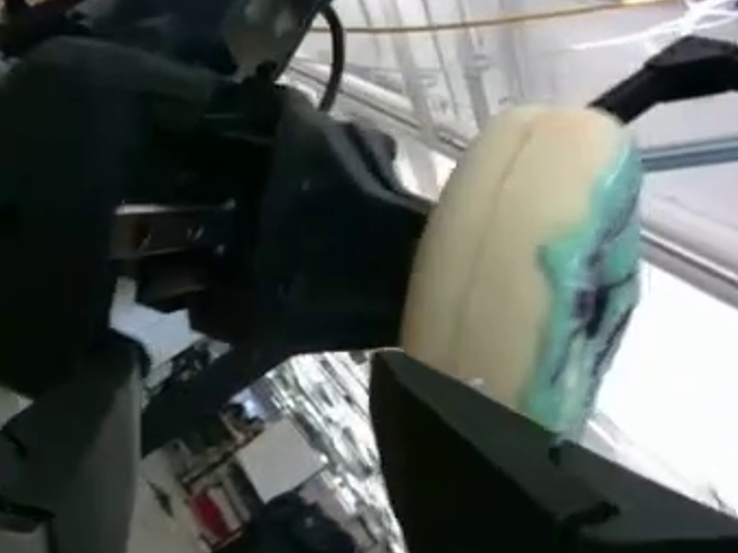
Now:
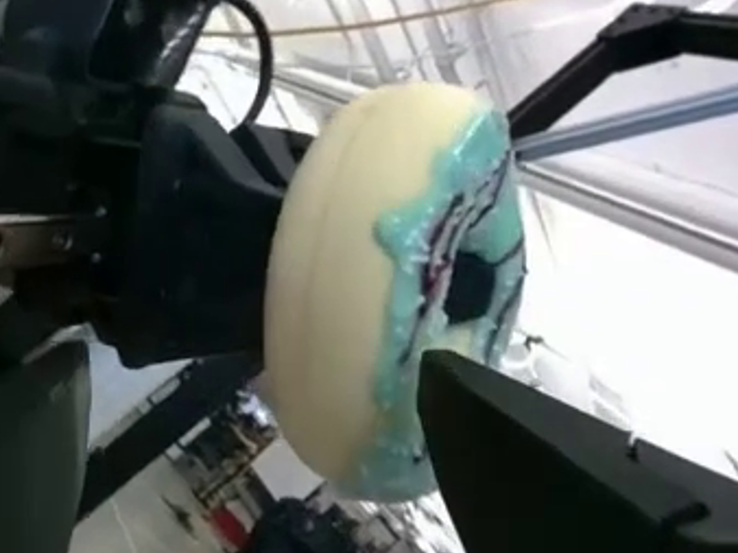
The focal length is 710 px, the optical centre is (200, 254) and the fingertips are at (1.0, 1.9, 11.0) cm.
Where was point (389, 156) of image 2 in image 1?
[552, 179]
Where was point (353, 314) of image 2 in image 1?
[508, 334]
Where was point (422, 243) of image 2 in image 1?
[581, 270]
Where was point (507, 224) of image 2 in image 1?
[626, 251]
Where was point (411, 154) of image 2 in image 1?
[573, 179]
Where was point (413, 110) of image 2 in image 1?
[574, 135]
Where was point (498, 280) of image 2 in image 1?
[611, 303]
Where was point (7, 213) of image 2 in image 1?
[152, 202]
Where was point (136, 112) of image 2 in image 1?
[261, 108]
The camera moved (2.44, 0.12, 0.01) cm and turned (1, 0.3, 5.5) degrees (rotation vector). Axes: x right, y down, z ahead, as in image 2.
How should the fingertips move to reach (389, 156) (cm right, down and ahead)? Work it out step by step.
Match in image 1: (552, 179)
Lens distortion: small
Without the rotation = (552, 179) rotated by (-1, -0.3, -5.5) degrees = (538, 159)
Parallax in x = 538 - 389 = 149 px
Pixels from centre = 538 - 200 = 338 px
Depth = (focal length · move right - pixels from centre · move ahead) / parallax = (710 · 2.44 - 338 · 0.01) / 149 = (1732.4 - 3.38) / 149 = 1729.02 / 149 = 11.6 cm
Right of the camera = (x - centre x) · depth / focal length = (389 - 200) · 11.6 / 710 = 3.1 cm
Down from the camera = (y - centre y) · depth / focal length = (156 - 254) · 11.6 / 710 = -1.6 cm
From the fingertips = (right, down, depth) - fingertips = (3.1, -1.6, 11.6) - (1.0, 1.9, 11.0) = (2.1, -3.5, 0.6) cm
Between the fingers? no
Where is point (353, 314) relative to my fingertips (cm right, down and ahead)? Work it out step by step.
Match in image 1: (508, 334)
Lens distortion: small
Without the rotation = (508, 334) rotated by (-1, -0.3, -5.5) degrees = (511, 317)
Parallax in x = 511 - 353 = 158 px
Pixels from centre = 511 - 200 = 311 px
Depth = (focal length · move right - pixels from centre · move ahead) / parallax = (710 · 2.44 - 311 · 0.01) / 158 = (1732.4 - 3.11) / 158 = 1729.29 / 158 = 10.9 cm
Right of the camera = (x - centre x) · depth / focal length = (353 - 200) · 10.9 / 710 = 2.3 cm
Down from the camera = (y - centre y) · depth / focal length = (314 - 254) · 10.9 / 710 = 0.9 cm
From the fingertips = (right, down, depth) - fingertips = (2.3, 0.9, 10.9) - (1.0, 1.9, 11.0) = (1.3, -1.0, -0.1) cm
Between the fingers? yes
